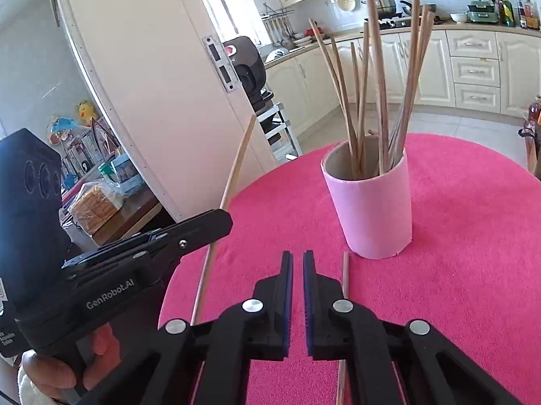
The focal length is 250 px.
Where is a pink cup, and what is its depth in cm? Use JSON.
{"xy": [372, 208], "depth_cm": 21.1}
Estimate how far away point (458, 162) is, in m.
0.320
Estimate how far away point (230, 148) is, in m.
0.547
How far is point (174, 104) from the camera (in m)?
0.429
